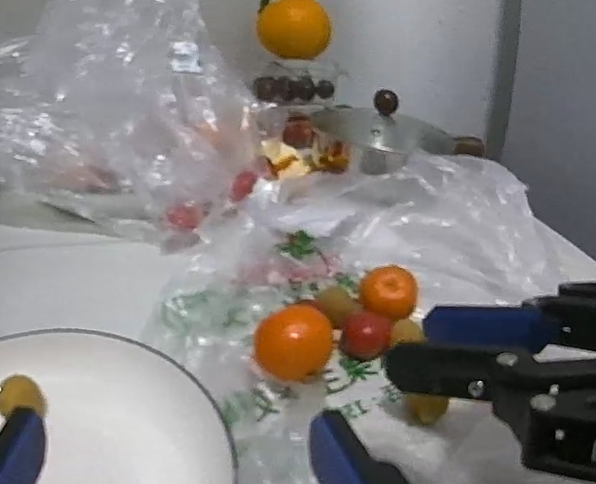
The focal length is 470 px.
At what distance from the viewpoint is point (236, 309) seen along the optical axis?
295 mm

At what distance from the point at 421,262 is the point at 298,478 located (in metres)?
0.21

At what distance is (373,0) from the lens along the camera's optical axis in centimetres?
72.6

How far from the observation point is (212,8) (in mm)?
614

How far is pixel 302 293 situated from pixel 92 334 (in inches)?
5.84

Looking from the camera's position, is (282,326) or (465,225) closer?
(282,326)

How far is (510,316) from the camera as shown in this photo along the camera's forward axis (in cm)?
17.3

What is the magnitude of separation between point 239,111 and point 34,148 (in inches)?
7.40

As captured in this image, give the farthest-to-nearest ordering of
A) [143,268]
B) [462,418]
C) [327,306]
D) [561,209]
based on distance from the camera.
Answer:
[561,209]
[143,268]
[327,306]
[462,418]

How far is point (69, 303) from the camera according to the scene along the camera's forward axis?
298 mm

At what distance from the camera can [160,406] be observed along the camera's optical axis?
210 mm

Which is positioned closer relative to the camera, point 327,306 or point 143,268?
point 327,306

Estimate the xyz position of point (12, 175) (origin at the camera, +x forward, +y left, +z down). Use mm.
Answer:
(347, 240, -64)

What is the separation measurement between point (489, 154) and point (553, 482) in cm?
93.3

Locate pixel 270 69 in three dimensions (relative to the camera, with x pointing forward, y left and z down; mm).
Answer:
(603, 27, -232)

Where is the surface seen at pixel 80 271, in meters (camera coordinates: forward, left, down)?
(0.333, 0.166, 0.021)

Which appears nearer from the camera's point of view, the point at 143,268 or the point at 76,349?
the point at 76,349

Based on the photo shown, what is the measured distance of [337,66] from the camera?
609mm

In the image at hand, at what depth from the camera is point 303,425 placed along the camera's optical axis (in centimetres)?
23.0

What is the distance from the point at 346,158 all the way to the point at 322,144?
3.7 cm

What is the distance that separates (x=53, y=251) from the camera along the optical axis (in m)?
0.35

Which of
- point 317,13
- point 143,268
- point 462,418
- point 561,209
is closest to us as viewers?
point 462,418

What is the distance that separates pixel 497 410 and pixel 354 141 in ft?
1.20
